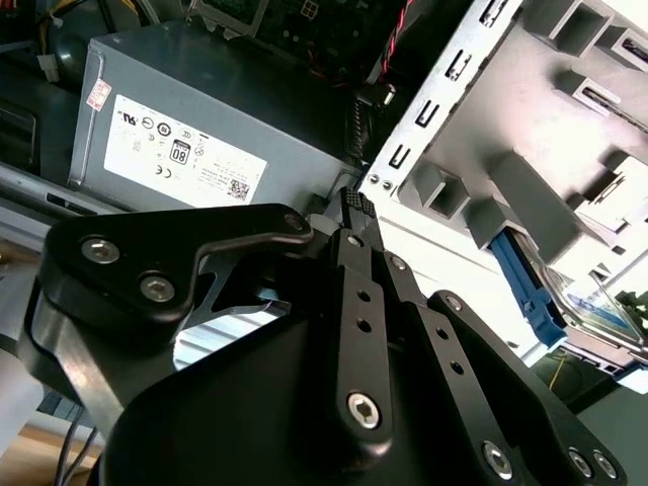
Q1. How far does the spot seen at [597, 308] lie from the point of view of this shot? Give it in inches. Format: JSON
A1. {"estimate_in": 11.8}

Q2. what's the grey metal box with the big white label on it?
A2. it's a computer power supply.

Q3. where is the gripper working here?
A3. inside an open desktop computer

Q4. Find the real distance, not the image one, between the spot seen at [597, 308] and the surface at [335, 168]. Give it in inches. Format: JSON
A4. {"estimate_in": 9.4}

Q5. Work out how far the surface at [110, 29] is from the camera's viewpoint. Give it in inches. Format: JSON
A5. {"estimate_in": 12.1}

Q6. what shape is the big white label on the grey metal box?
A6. it's a rectangle.

